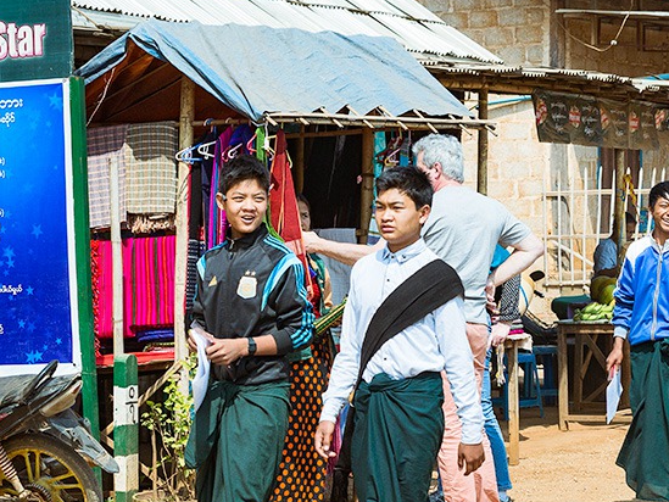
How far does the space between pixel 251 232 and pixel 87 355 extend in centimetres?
244

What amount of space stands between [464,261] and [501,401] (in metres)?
4.99

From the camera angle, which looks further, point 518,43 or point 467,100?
point 518,43

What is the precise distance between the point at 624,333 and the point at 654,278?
370mm

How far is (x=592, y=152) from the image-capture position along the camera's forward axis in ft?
64.3

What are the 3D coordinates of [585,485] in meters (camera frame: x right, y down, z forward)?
(1.61, 1.50, 10.25)

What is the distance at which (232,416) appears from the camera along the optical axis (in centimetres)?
606

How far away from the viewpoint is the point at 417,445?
591 centimetres

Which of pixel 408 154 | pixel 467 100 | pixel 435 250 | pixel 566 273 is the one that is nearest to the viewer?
pixel 435 250

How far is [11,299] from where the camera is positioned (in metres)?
8.52

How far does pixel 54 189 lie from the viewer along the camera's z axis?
27.5 feet

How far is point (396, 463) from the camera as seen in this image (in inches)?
232

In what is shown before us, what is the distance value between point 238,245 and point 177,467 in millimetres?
3010

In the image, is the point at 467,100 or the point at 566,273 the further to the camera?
the point at 566,273

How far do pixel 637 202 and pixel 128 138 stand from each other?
6.53 meters

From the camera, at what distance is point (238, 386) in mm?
6097

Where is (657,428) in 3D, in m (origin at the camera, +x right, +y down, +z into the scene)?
(1.78, 0.98, 8.81)

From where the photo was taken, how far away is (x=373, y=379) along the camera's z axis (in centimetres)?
598

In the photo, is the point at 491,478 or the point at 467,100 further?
the point at 467,100

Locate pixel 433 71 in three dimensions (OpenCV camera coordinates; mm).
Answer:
(734, -1335, 12037)

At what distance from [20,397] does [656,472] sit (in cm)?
345

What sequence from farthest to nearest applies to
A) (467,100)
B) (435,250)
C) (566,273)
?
(566,273) > (467,100) > (435,250)

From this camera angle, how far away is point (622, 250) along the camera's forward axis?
14275 mm
